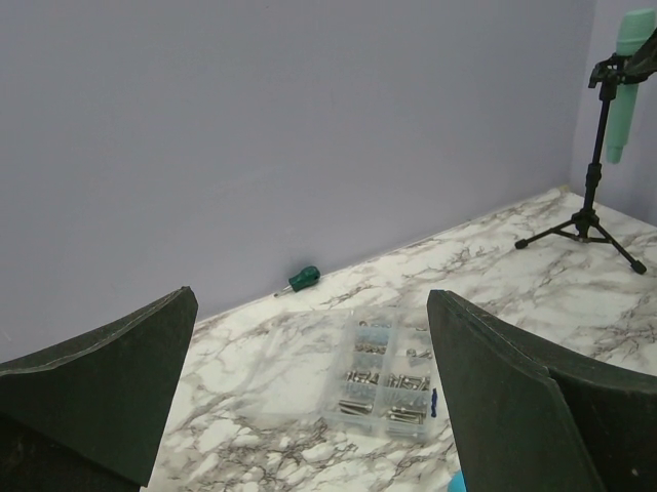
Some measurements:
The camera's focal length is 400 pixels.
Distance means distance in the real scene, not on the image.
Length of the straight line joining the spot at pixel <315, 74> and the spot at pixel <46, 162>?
That's roughly 40.9 cm.

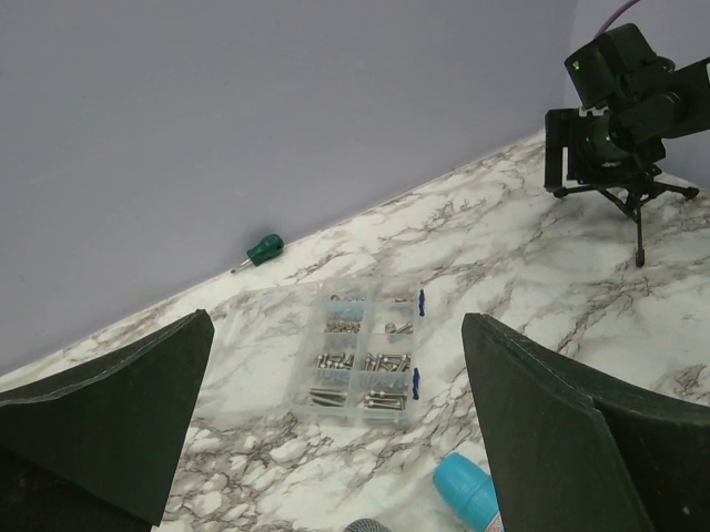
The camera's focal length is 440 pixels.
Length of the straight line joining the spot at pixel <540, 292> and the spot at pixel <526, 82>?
That's roughly 45.1 cm.

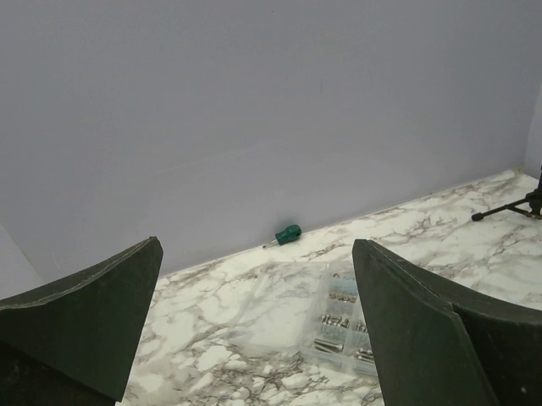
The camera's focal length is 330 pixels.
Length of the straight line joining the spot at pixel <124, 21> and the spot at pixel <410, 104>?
That's roughly 57.2 cm.

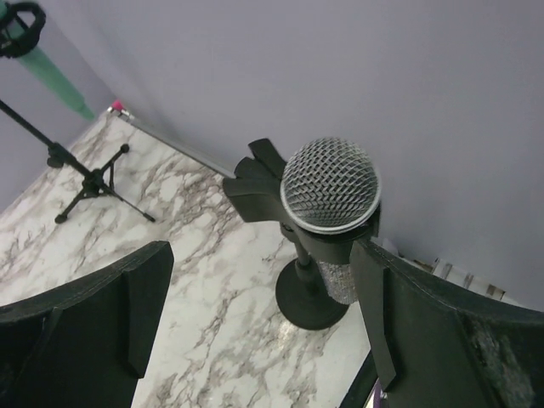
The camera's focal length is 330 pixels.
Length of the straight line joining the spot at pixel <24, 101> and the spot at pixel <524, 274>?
That's roughly 84.4 cm.

